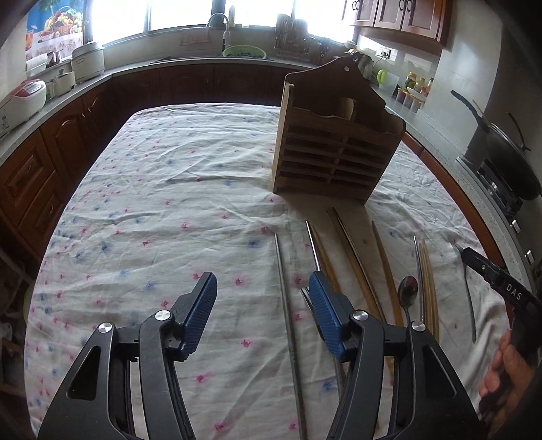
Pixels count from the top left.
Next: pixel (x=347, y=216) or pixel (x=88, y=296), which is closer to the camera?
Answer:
Pixel (x=88, y=296) is the nearer one.
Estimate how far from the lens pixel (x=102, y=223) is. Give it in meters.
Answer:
0.20 metres, roughly.
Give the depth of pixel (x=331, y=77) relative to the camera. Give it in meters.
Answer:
0.20 metres.
